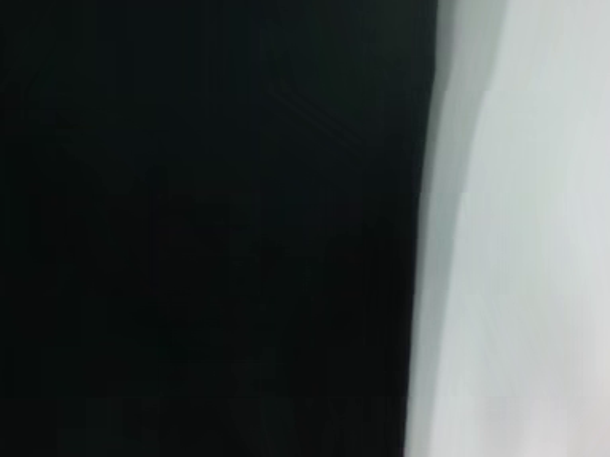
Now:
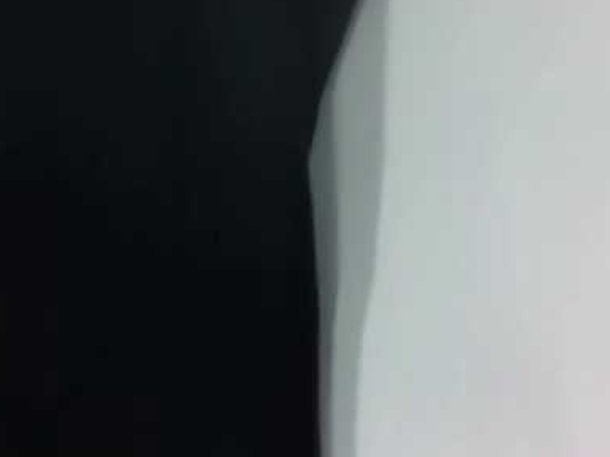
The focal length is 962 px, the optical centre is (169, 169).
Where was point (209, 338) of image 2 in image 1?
[282, 107]
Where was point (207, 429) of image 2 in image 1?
[275, 205]
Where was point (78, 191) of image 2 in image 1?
out of view
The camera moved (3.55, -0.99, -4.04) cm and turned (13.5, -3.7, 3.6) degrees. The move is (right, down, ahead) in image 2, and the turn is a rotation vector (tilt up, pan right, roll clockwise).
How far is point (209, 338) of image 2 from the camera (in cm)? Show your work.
Same point in image 1: (282, 107)
Lens distortion: small
Corrected for the turn = (282, 107) rotated by (-13.5, 3.7, -3.6) degrees = (351, 327)
Shift in x = 351 - 209 = 142 px
Pixels from centre = 351 - 169 = 182 px
Depth = (focal length * move right - pixels from centre * move ahead) / shift = (962 * 3.55 - 182 * (-4.04)) / 142 = (3415.1 - (-735.28)) / 142 = 4150.38 / 142 = 29.2 cm
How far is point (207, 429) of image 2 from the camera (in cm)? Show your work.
Same point in image 1: (275, 205)
Lens distortion: small
Corrected for the turn = (275, 205) rotated by (-13.5, 3.7, -3.6) degrees = (353, 431)
Shift in x = 353 - 207 = 146 px
Pixels from centre = 353 - 169 = 184 px
Depth = (focal length * move right - pixels from centre * move ahead) / shift = (962 * 3.55 - 184 * (-4.04)) / 146 = (3415.1 - (-743.36)) / 146 = 4158.46 / 146 = 28.5 cm
